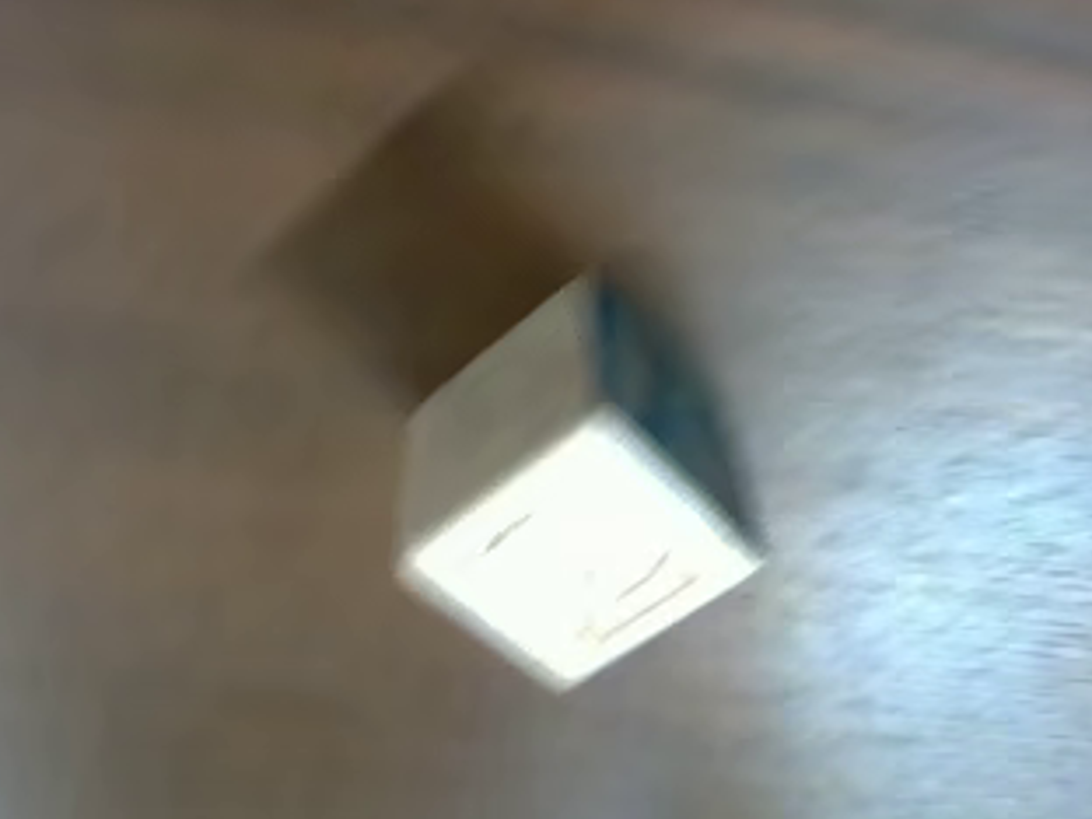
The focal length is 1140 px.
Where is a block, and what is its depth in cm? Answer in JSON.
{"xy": [572, 516], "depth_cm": 12.1}
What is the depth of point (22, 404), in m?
0.146
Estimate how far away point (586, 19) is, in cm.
11.7
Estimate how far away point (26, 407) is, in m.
0.146
